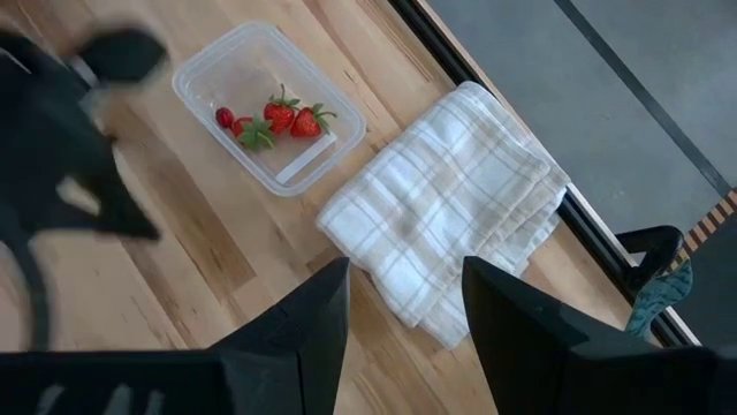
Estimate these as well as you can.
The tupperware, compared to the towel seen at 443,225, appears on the left side in the image.
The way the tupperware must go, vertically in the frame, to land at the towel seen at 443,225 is down.
